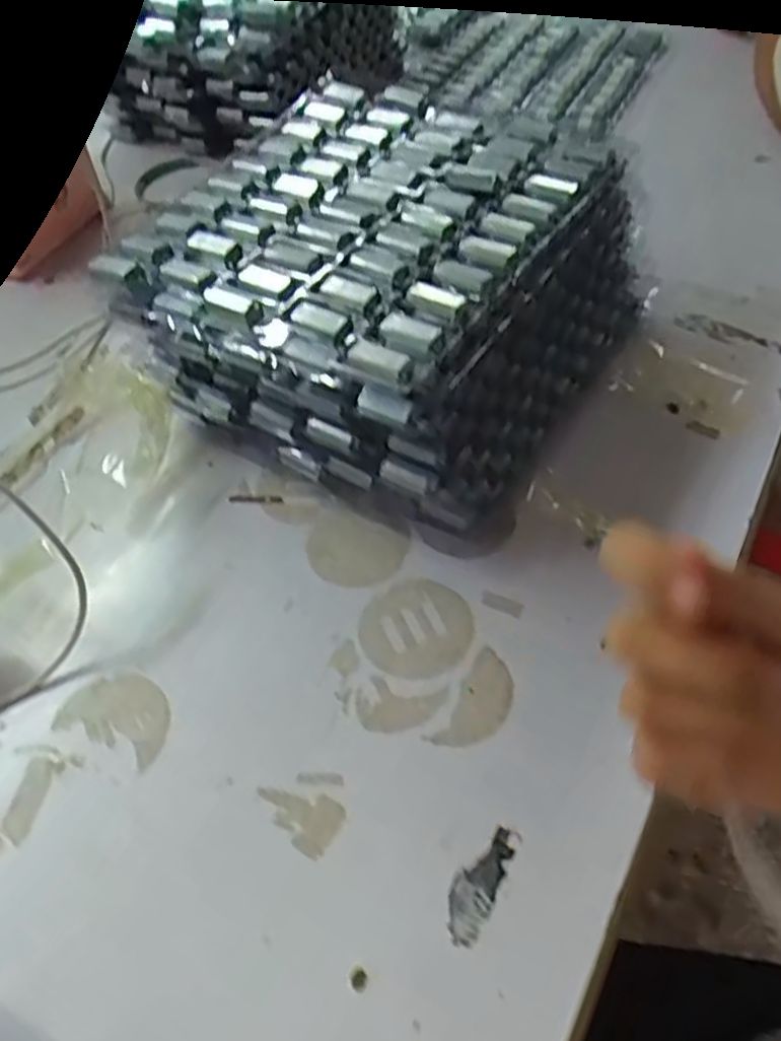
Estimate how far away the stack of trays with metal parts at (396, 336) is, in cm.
46.3
